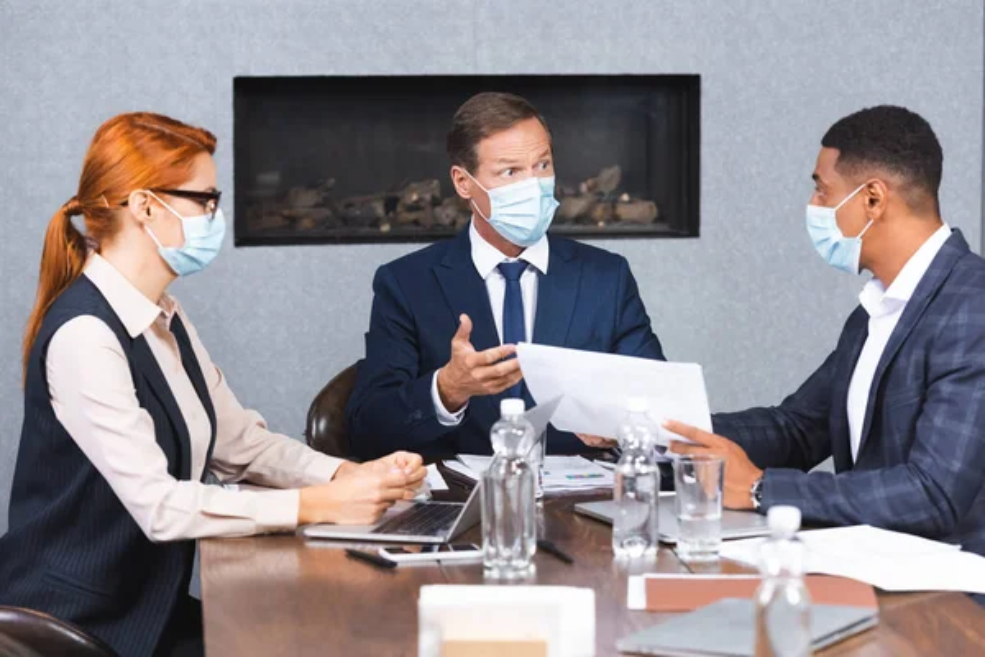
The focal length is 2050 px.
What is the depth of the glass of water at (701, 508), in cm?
260.9
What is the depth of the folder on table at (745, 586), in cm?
239.1
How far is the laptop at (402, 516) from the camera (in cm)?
272.6
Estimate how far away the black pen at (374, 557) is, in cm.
259.6
